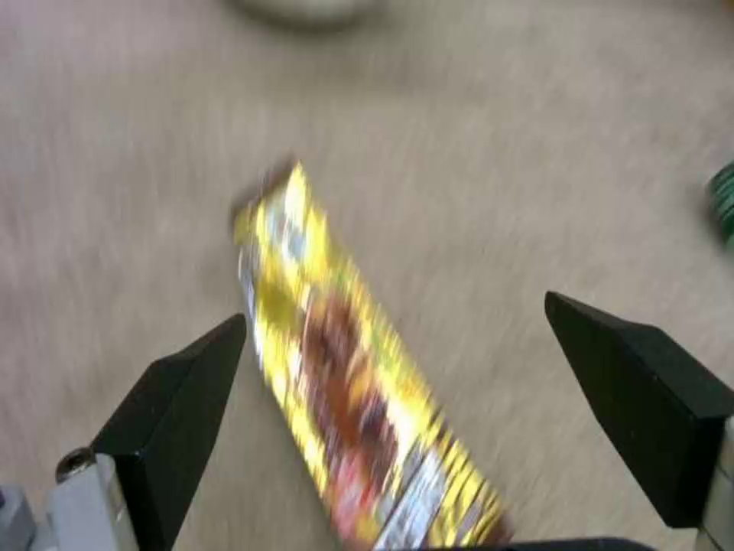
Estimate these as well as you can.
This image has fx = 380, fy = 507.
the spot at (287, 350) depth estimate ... 0.219 meters
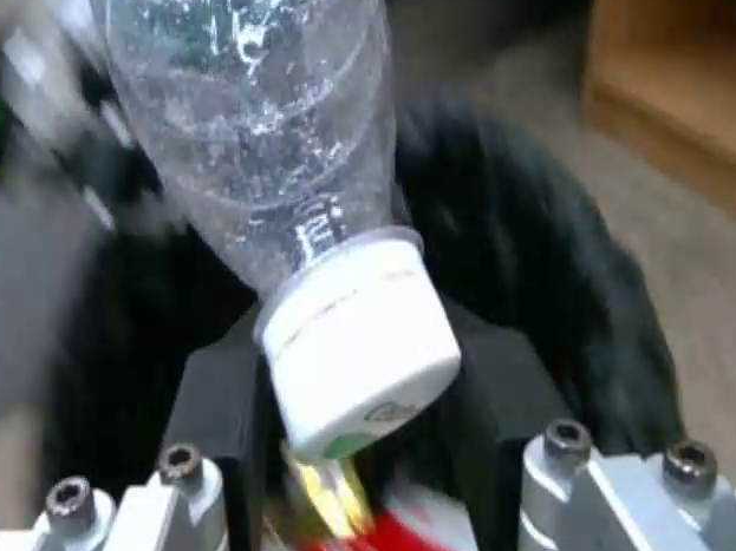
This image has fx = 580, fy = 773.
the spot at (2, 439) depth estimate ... 0.615 meters
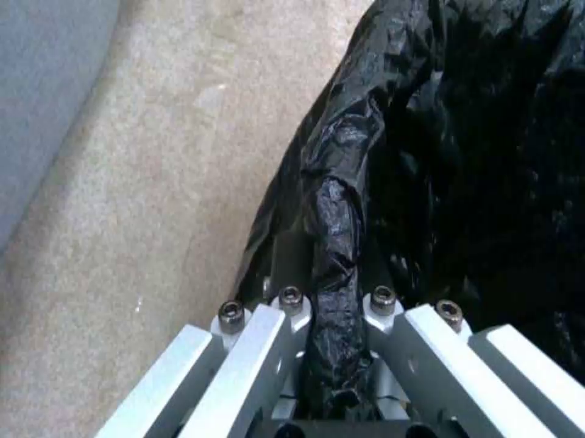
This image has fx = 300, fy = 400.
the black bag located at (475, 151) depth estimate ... 0.192 meters
